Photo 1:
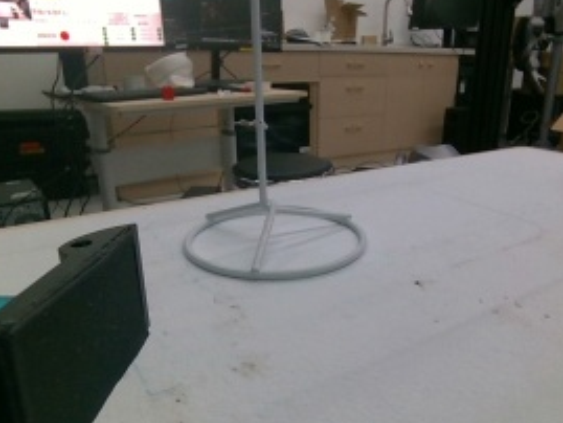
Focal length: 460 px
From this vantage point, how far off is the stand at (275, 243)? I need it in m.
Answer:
0.35 meters.
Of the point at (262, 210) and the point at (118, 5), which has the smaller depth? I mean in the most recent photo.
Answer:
The point at (262, 210).
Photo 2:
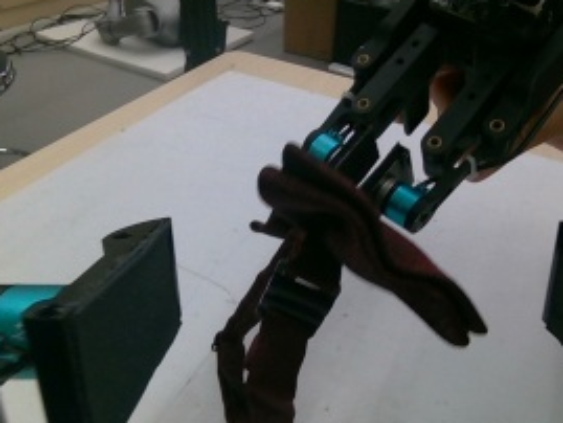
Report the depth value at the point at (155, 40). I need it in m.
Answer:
2.27 meters.
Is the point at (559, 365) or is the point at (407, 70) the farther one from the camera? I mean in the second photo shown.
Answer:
The point at (559, 365).
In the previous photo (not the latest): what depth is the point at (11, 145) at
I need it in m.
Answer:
2.48 meters.
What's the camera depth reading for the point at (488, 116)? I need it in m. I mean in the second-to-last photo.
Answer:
1.44 meters.
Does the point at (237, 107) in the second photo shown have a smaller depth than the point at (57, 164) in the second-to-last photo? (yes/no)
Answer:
Yes.
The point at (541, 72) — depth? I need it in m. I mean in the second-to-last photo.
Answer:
3.24 meters.
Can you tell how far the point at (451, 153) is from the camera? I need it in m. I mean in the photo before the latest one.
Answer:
2.34 meters.
